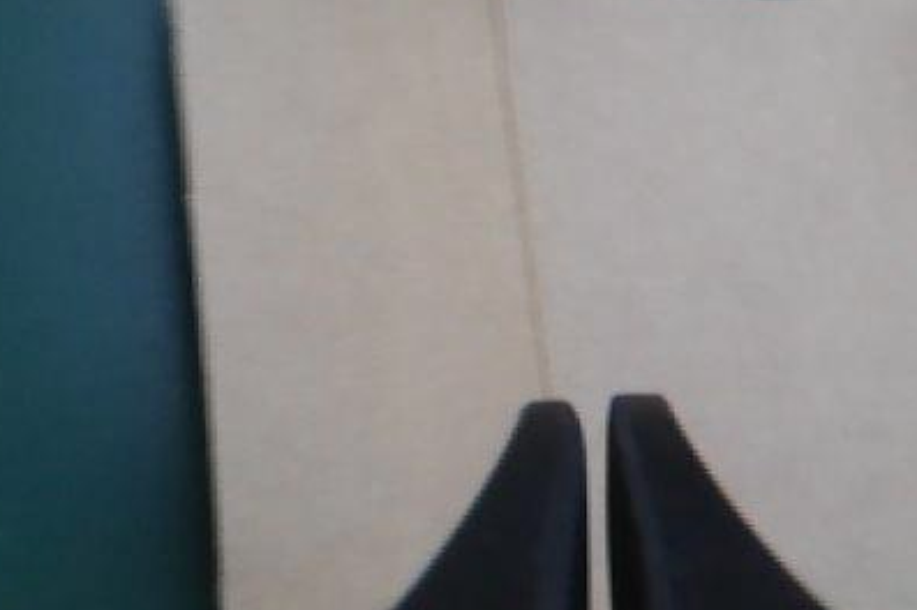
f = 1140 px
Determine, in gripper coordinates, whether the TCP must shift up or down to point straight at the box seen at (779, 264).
down
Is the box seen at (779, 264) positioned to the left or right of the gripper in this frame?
right
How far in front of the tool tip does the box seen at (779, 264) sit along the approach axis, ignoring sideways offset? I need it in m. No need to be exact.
0.24 m
